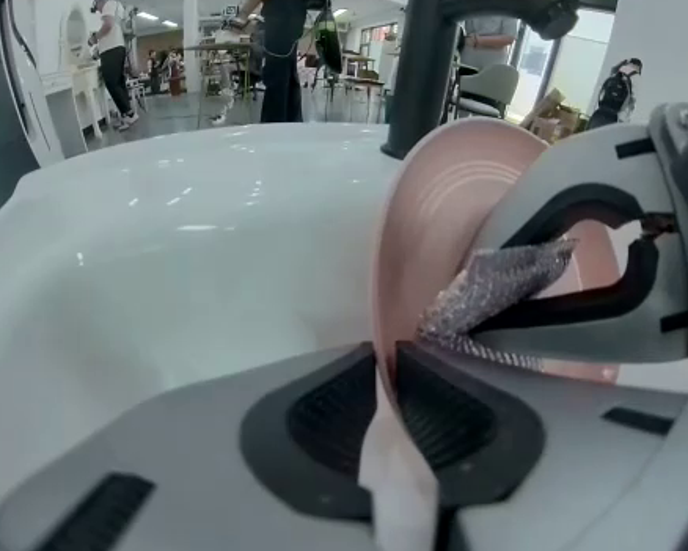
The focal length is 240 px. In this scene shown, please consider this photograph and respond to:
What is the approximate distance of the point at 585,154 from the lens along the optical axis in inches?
2.12

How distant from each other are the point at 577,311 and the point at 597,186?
5.2 centimetres

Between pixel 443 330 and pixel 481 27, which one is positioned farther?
pixel 481 27

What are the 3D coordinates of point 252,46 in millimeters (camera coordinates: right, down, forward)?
(-601, -1263, 949)

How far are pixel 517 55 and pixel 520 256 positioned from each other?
16.614 ft

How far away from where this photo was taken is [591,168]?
0.05 meters

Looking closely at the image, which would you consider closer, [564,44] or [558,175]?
[558,175]

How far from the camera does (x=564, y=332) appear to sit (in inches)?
2.87

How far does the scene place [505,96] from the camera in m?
1.12

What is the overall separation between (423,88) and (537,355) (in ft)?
0.56

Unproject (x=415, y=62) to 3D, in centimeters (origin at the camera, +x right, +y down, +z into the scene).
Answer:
(4.2, -13.7, 10.9)

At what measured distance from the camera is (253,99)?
2824mm

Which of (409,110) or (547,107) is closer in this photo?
(409,110)

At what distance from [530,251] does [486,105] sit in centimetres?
217.5

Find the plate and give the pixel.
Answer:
[429,203]

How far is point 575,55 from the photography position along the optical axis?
1.42 metres

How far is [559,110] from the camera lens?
179.9cm

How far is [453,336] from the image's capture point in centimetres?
10.4
